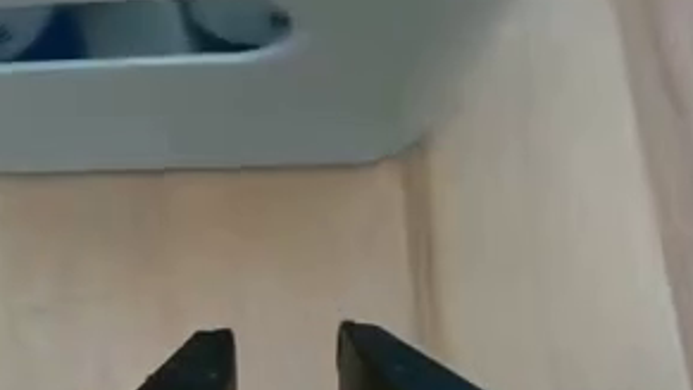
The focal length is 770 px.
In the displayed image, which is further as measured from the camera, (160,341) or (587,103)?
(587,103)

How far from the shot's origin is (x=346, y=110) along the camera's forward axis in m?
0.135

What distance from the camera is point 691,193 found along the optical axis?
6.35 inches

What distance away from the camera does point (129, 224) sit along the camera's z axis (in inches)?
6.01

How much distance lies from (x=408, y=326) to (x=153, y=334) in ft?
0.159

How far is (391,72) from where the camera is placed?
0.124 metres

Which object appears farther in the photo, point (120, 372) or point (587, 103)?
point (587, 103)

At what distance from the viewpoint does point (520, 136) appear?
0.164m

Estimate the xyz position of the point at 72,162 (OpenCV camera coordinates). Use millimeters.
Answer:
(-56, -7, 150)

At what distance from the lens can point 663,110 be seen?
16.7cm

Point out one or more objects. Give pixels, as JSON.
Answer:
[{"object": "tray wall", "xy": [134, 60]}]

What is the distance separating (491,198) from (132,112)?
72 mm

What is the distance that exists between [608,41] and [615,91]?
0.46 inches

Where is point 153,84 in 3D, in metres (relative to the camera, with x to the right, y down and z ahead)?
(-0.031, -0.018, 0.121)

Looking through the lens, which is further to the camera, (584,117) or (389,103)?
(584,117)

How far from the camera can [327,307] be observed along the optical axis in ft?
0.488

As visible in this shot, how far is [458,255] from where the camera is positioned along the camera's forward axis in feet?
0.505
